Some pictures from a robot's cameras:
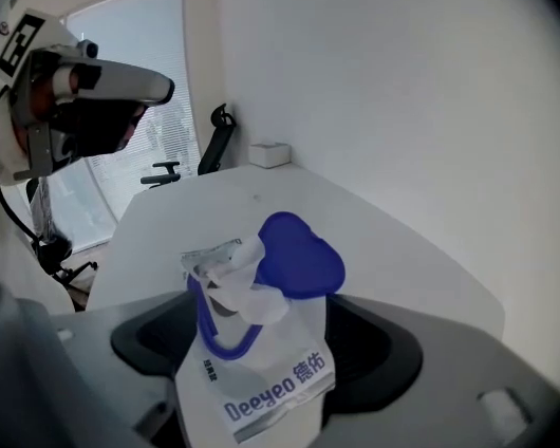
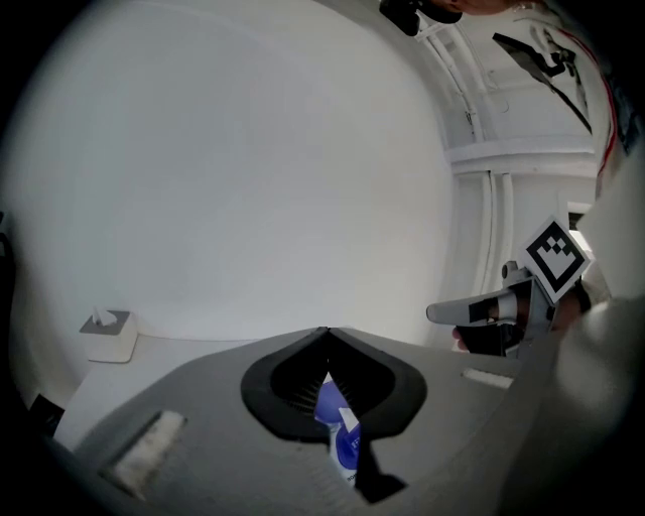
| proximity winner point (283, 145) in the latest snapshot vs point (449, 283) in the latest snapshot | point (283, 145) in the latest snapshot |
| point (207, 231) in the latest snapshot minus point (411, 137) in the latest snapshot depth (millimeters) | -366 |
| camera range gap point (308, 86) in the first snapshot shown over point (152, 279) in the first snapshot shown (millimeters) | 183 |
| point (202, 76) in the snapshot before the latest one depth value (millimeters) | 894 |
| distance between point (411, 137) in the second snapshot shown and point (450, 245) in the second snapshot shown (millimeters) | 1005 |
